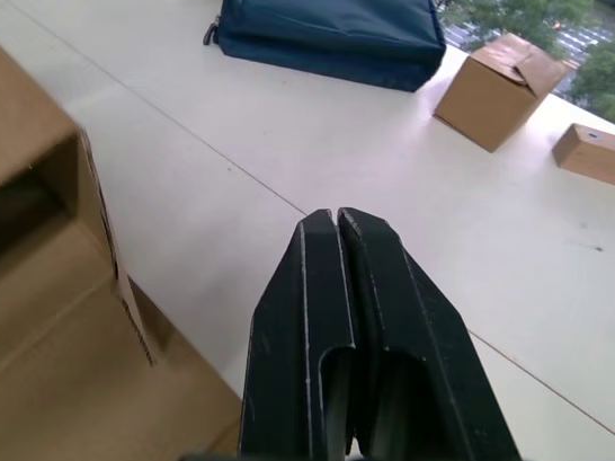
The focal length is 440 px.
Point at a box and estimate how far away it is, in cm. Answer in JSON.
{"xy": [506, 77], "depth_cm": 37.8}
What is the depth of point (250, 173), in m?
0.319
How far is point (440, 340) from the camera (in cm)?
6.2
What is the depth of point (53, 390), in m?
0.198
